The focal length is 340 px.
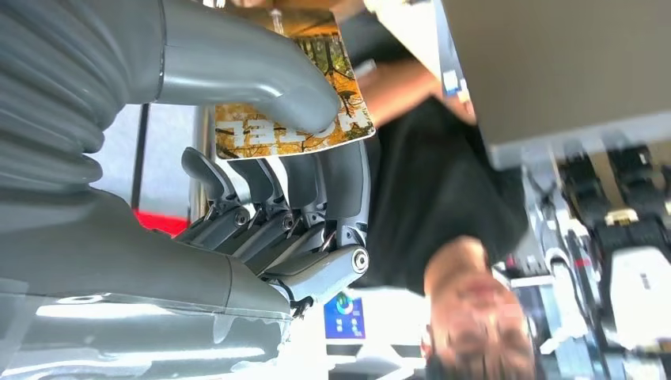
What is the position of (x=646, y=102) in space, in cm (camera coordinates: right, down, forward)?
(12.6, -3.7, 13.6)

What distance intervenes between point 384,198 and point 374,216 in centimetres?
4.1

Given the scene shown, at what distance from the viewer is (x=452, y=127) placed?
0.715 meters

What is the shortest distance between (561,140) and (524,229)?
587 millimetres

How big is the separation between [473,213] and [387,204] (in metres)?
0.164

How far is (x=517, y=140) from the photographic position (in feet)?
0.552

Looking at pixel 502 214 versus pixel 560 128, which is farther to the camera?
pixel 502 214

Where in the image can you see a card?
[264, 131]

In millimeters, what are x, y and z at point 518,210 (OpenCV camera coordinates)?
(365, 32, 671)

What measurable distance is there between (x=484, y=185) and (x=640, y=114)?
55.3 cm

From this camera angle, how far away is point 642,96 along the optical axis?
0.138 m

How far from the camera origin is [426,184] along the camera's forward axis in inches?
25.80

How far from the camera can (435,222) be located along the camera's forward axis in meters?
0.635

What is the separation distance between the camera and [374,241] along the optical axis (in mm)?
666

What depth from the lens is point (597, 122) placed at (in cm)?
14.7

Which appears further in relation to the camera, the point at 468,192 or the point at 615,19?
the point at 468,192

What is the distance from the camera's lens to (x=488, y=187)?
664mm
